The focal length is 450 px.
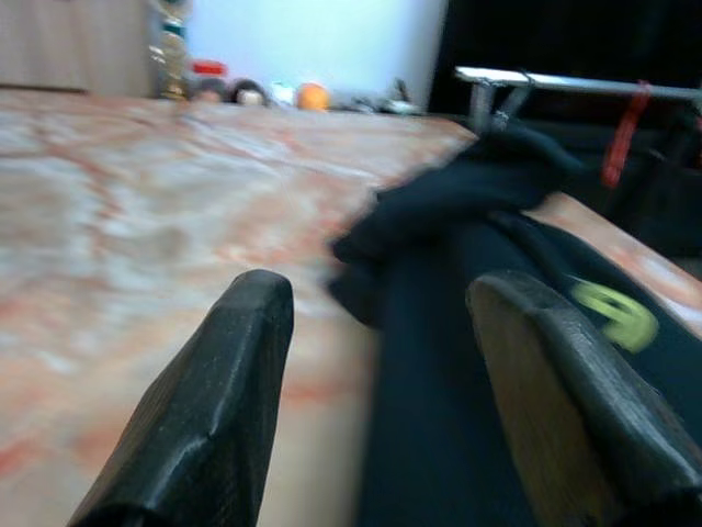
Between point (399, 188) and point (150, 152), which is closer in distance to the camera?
point (399, 188)

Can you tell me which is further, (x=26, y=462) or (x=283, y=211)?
(x=283, y=211)

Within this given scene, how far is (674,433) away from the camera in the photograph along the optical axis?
58 mm

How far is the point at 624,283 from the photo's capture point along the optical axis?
0.820ft

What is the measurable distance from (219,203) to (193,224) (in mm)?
51

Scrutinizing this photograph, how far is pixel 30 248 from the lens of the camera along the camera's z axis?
13.34 inches

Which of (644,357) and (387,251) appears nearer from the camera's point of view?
(644,357)

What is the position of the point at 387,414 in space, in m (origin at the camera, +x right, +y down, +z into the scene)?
(0.014, 0.065, 0.193)

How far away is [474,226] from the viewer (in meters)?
0.263

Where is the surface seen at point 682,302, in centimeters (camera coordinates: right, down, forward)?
(27.6, 3.3, 37.3)

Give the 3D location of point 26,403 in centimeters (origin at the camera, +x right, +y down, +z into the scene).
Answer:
(-16.3, 7.0, 22.1)

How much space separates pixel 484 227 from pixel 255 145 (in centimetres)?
44.3

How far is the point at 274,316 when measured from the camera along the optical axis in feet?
0.265

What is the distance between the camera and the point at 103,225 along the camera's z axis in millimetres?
381

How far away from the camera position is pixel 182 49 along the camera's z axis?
1206 mm

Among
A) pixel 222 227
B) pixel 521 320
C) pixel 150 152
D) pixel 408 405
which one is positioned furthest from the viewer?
pixel 150 152

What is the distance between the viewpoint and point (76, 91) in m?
0.850

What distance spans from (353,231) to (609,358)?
0.260 metres

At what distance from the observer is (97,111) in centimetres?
74.2

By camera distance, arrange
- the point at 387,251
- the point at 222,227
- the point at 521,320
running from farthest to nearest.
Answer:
the point at 222,227 > the point at 387,251 > the point at 521,320

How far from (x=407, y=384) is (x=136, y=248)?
258 mm

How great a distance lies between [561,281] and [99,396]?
0.249m
